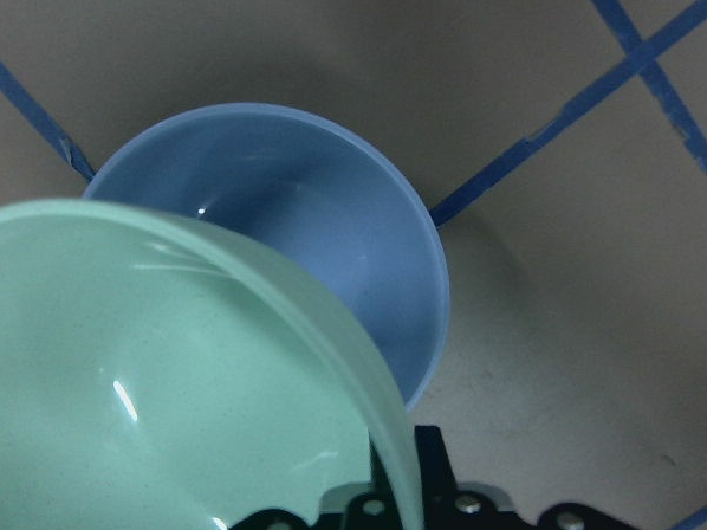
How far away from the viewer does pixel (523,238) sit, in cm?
27.6 cm
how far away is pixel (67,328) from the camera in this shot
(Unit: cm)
15.8 cm
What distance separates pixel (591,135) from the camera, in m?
0.263 m
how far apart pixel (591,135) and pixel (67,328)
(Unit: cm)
23.8 cm
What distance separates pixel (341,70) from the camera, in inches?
10.2 in
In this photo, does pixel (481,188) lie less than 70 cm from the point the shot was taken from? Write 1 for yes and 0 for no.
1
